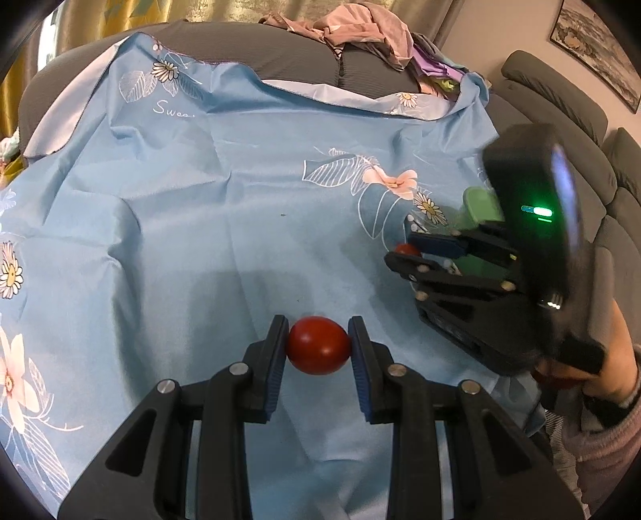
Operator: How far away from the viewer does point column 242, row 99 sit? Answer in centimeters. A rough figure will do.
Robot: 38 centimeters
Operator: Give the 3D distance separating point column 480, row 264 and point column 442, row 196. Answer in centimeters. A rough figure will do.
Robot: 23 centimeters
Operator: distance point column 230, row 283 and point column 242, row 99
Answer in centimeters. A rough figure will do.
Robot: 39 centimeters
Operator: How much more distant than point column 154, row 402 is point column 309, row 237? Answer in centimeters. A rough figure will do.
Robot: 18 centimeters
Operator: Point column 230, row 283 or point column 442, row 196, which one's closer?
Robot: point column 230, row 283
